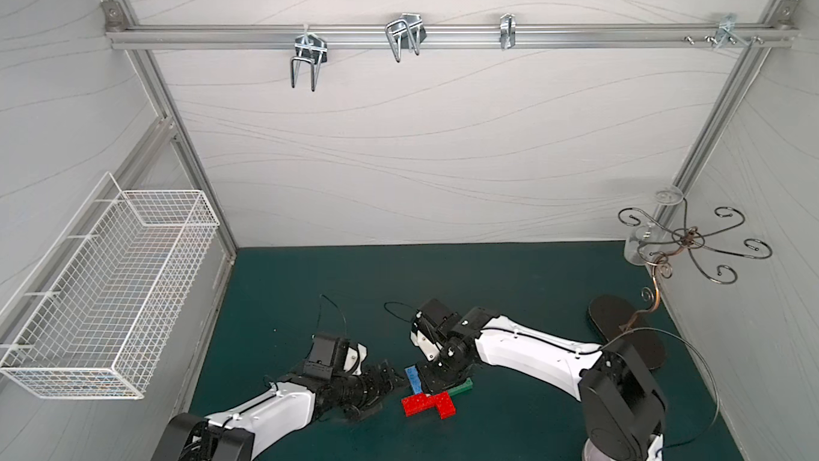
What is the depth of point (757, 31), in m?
0.824
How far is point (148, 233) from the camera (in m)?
0.815
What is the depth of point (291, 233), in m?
1.218
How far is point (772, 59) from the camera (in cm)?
84.8
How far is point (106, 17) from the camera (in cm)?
77.7
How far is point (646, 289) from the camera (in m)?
0.948
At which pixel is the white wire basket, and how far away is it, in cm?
(99, 310), 70.3 cm
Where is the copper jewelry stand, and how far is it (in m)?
(634, 334), 1.040 m
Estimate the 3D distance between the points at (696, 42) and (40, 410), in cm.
123.3
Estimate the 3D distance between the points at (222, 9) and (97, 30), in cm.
21.5
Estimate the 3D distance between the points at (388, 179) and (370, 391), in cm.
55.2
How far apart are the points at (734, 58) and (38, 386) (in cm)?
132.1
